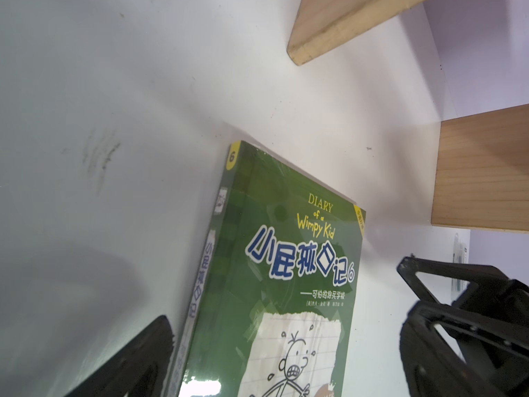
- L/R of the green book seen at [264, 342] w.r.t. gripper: left
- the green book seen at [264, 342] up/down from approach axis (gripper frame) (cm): 4 down
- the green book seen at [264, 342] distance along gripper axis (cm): 2
